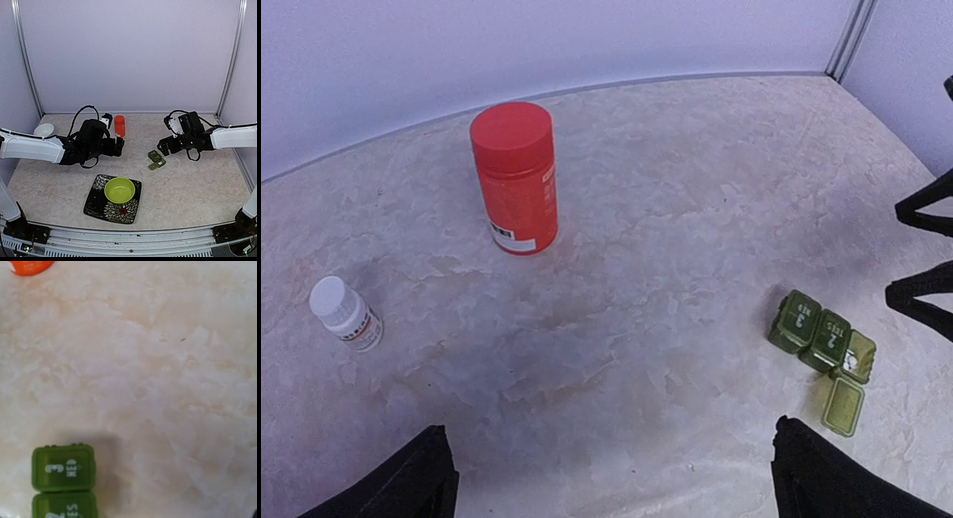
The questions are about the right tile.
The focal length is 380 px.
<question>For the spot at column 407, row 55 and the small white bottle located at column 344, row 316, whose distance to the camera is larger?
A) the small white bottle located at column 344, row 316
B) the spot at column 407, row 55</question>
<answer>B) the spot at column 407, row 55</answer>
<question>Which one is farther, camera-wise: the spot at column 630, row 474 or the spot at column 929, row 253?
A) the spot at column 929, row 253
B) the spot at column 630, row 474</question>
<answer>A) the spot at column 929, row 253</answer>
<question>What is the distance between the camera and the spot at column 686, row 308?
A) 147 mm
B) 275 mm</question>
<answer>B) 275 mm</answer>
